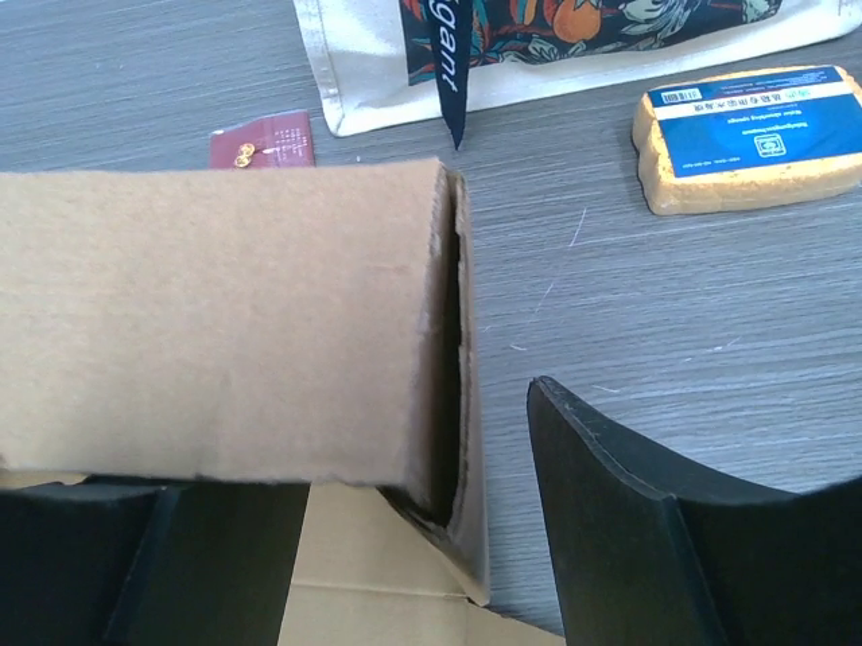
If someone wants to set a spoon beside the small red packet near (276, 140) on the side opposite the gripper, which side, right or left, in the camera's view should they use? Left.
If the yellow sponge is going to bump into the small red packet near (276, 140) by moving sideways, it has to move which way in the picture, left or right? Left.
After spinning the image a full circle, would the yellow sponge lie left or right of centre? Right.
